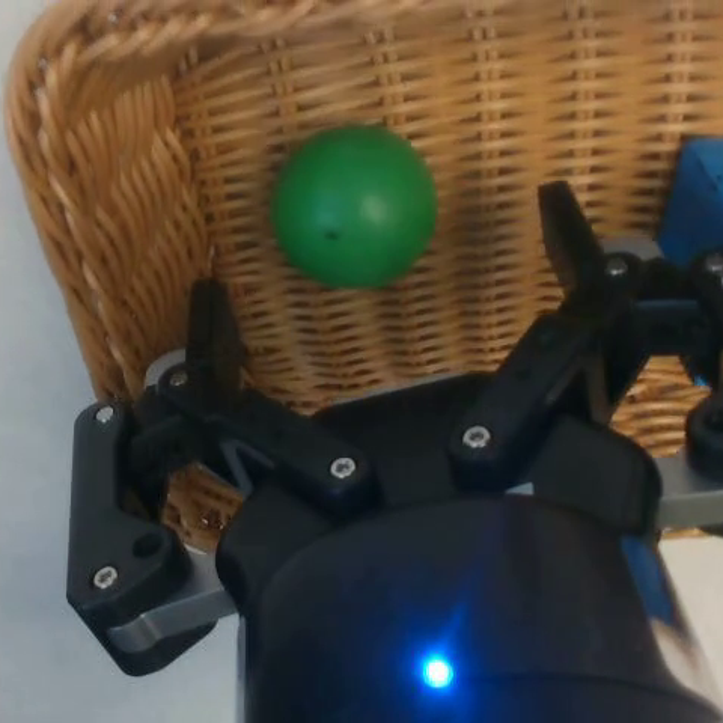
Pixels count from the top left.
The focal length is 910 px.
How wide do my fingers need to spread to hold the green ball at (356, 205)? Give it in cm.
4.7

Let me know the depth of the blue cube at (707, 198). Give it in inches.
9.6

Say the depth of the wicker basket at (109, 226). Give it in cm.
23.7

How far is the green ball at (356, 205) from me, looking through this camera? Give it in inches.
9.5

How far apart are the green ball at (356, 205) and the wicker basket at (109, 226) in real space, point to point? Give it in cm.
6.5

